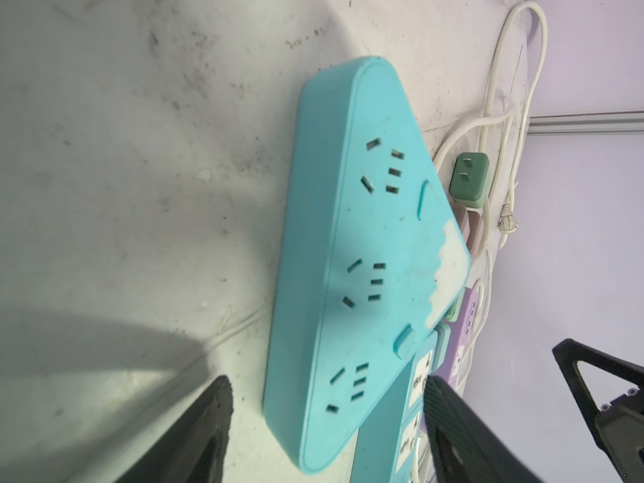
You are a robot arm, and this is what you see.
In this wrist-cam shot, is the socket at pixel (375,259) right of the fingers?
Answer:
yes
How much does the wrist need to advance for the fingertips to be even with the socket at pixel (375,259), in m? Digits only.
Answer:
0.032
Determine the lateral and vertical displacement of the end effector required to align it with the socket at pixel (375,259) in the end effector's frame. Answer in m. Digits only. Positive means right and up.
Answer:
(0.018, 0.032)
